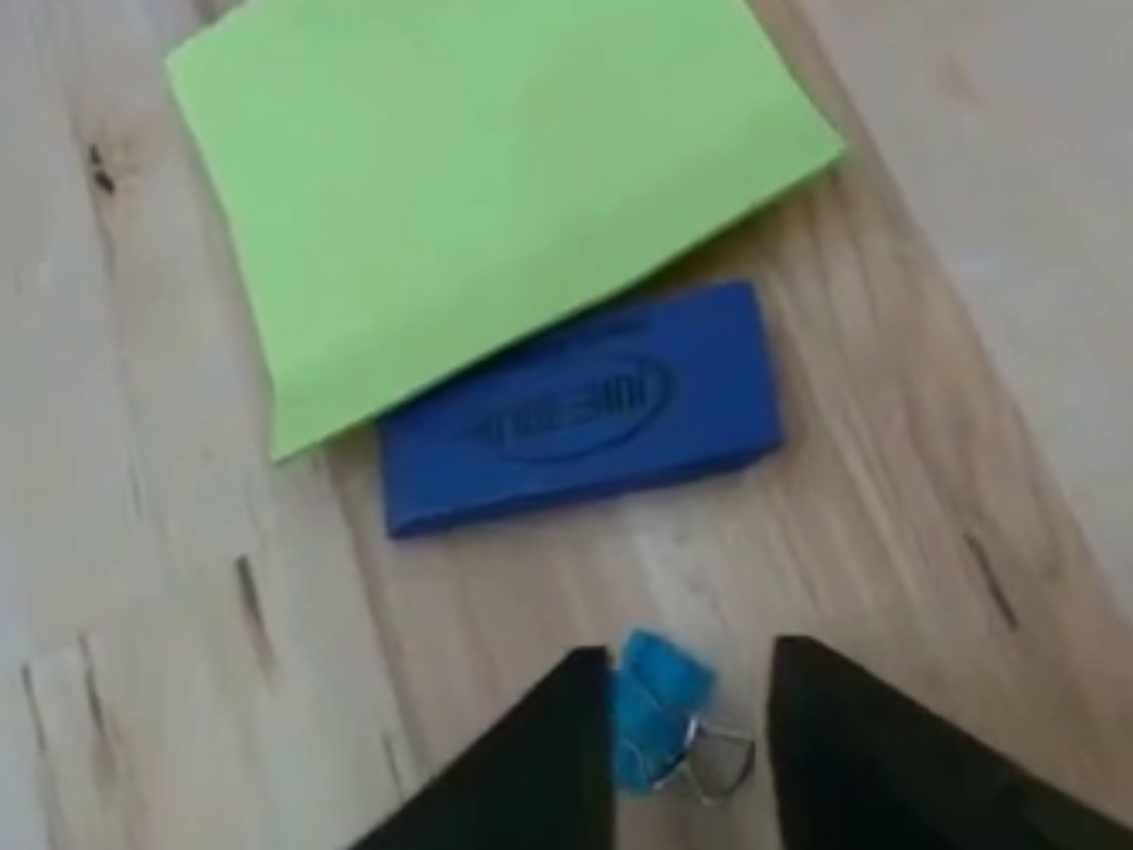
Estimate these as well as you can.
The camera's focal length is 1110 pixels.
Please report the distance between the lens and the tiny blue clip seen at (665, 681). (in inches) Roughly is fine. Looks like 5 in.
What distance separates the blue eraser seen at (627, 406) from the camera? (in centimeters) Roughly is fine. 12 cm or so.
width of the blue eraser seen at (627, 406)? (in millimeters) Maybe 20 mm.
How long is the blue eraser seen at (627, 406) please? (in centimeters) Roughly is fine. That's around 5 cm.
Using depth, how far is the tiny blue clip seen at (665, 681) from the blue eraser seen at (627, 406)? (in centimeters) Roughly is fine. Estimated: 3 cm.
